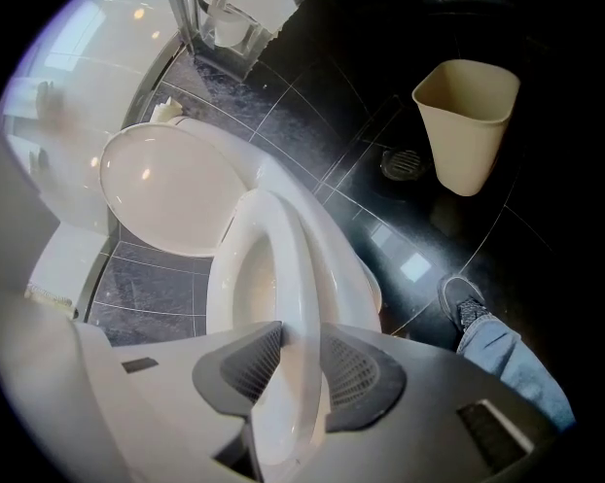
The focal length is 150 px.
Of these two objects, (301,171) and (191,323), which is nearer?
(191,323)

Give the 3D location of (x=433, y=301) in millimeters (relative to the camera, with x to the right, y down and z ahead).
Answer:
(377, 170, 320)

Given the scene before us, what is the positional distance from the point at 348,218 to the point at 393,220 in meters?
0.18

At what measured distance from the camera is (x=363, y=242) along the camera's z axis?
0.53 meters

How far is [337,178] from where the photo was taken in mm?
703

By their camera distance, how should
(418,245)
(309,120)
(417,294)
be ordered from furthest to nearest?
(309,120), (418,245), (417,294)

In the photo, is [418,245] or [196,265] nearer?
[418,245]

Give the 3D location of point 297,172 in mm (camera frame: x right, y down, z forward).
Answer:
(-25, -333, 672)

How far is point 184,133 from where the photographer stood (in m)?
0.23

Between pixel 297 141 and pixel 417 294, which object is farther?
pixel 297 141

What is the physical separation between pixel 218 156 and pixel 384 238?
554 millimetres

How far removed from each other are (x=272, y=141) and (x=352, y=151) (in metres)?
0.41

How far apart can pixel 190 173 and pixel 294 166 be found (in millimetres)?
463

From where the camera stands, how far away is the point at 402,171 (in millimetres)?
479

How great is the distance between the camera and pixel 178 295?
49.5 cm

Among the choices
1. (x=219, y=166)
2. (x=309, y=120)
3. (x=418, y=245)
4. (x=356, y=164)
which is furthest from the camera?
(x=356, y=164)

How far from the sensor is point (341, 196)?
65.5 centimetres

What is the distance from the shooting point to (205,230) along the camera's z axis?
380 millimetres

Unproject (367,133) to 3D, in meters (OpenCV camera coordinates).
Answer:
(0.333, -0.560, 0.631)

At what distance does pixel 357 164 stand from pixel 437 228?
1.485ft

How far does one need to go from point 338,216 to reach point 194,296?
75.1 cm

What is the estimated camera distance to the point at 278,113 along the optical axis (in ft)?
1.53

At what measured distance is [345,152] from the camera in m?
0.69
